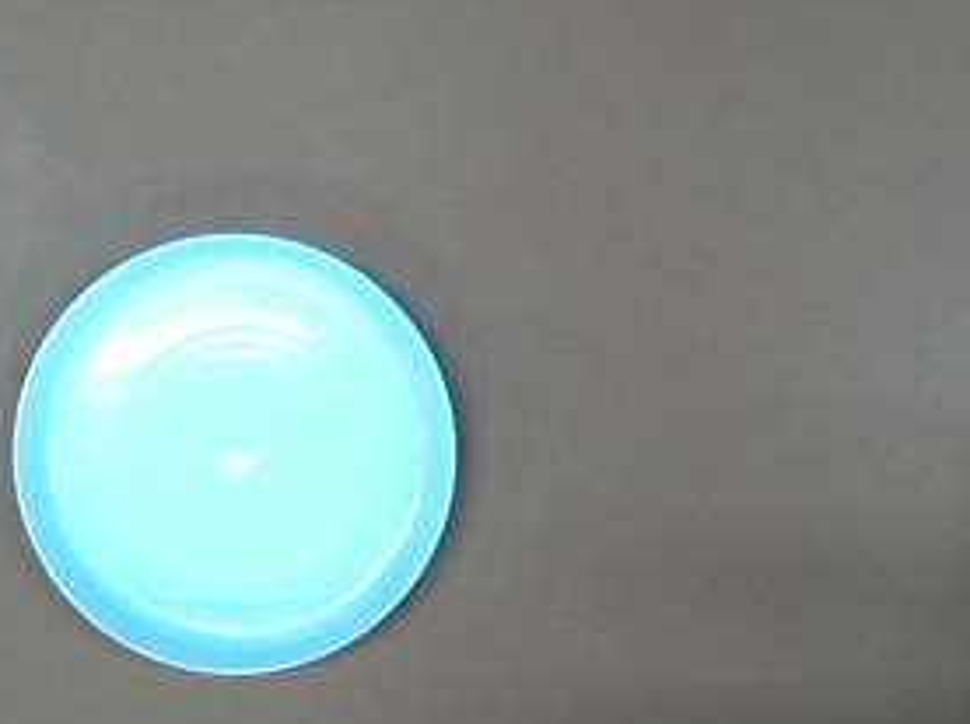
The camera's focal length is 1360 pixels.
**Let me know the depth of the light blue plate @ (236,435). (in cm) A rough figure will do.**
58

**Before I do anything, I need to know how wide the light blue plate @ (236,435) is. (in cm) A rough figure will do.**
18

